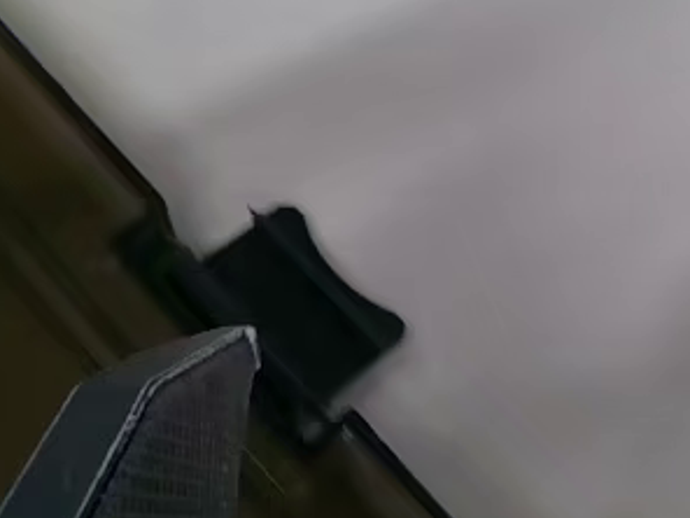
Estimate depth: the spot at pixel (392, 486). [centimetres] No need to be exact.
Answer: Somewhere near 15 cm.
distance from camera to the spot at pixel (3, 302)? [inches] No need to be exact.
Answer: Looks like 6 in.
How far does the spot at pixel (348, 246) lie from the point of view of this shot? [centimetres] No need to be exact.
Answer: 17 cm from the camera.
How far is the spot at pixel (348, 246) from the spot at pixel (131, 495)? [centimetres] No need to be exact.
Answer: They're about 10 cm apart.
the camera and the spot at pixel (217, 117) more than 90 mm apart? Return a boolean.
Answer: True
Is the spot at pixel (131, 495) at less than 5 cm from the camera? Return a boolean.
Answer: False
